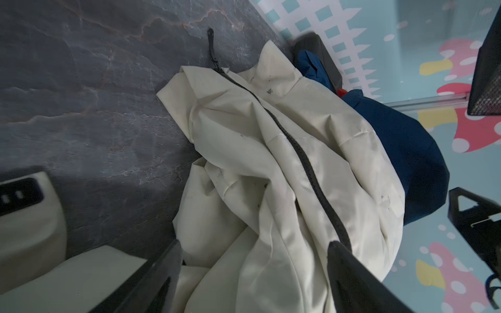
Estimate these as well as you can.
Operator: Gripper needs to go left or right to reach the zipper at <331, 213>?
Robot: right
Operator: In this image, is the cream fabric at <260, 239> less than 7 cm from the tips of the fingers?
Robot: yes
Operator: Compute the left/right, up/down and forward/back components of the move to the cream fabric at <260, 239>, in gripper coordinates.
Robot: 0.6 cm right, 3.2 cm down, 3.2 cm forward
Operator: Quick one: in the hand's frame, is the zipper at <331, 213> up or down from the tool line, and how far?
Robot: 2.1 cm down
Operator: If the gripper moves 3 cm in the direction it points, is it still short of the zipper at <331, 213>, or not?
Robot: yes
